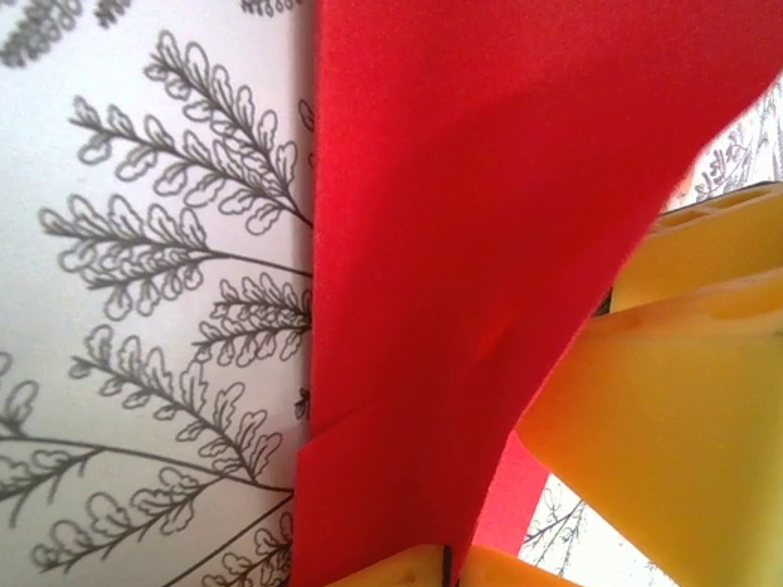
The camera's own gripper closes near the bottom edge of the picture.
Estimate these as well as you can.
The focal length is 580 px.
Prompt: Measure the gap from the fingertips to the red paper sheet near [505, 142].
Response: about 68 millimeters

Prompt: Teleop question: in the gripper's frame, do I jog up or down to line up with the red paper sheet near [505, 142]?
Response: up

